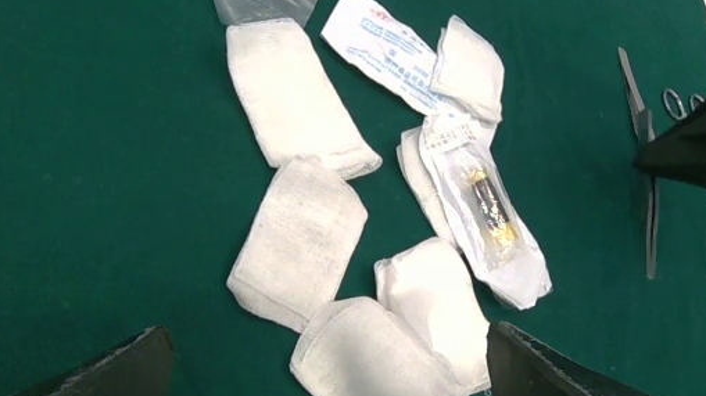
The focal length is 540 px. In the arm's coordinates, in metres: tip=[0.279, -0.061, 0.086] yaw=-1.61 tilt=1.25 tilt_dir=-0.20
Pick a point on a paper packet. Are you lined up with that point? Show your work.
Paper packet: pixel (382, 39)
Where the gripper would land, going straight down: (247, 369)
Offset right in the image ≈ 0.060 m
Offset up in the image ≈ 0.181 m
Image right, in the arm's axes = (cos(yaw), sin(yaw)) = (cos(-1.61), sin(-1.61)) = (-0.039, -0.999)
Image up, in the arm's axes = (-sin(yaw), cos(yaw)) = (0.999, -0.039)
Move = offset right × image right + offset up × image up = 0.060 × (-0.039, -0.999) + 0.181 × (0.999, -0.039) = (0.178, -0.067) m
Target = tip + move = (0.279, -0.061) + (0.178, -0.067) = (0.457, -0.128) m
Distance to move = √(0.178² + (-0.067)²) = 0.190 m
Lined up (within 0.02 m)? 0.190 ≥ 0.02, so no
